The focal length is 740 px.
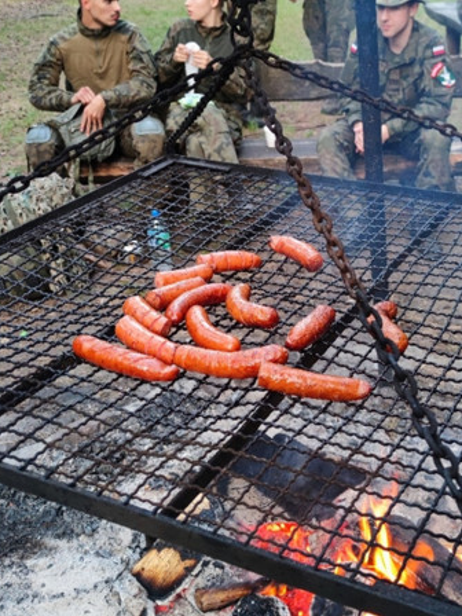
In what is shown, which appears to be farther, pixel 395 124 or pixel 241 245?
pixel 395 124

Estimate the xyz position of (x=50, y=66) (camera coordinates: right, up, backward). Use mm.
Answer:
(-1361, 1828, -5692)

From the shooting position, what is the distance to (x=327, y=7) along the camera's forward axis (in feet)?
29.5

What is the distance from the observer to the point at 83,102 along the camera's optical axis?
5454mm

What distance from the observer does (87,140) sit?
2.95 m

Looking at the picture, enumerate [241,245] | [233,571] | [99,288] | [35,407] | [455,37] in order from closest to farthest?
[35,407] < [233,571] < [241,245] < [99,288] < [455,37]

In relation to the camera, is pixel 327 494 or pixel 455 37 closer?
pixel 327 494

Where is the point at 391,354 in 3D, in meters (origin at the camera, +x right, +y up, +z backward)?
(0.38, -0.11, -1.71)

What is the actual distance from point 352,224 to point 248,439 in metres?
2.00

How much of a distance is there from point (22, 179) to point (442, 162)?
3.42 metres

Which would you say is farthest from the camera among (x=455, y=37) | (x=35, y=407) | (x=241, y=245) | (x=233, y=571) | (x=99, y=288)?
(x=455, y=37)

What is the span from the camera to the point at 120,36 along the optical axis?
225 inches

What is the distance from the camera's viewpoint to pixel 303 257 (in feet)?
9.62

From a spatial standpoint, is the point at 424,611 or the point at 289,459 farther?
the point at 289,459

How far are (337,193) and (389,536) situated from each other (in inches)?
67.1

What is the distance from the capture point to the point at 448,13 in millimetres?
9838

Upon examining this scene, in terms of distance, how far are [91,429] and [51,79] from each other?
336 centimetres

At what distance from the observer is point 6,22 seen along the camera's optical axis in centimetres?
1411

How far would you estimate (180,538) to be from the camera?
1.64m

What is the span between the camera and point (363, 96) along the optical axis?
287 centimetres

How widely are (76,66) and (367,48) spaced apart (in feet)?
9.49

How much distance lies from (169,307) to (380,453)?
1.13 metres

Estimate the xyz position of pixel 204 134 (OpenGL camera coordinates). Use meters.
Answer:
(-0.19, 1.28, -5.43)
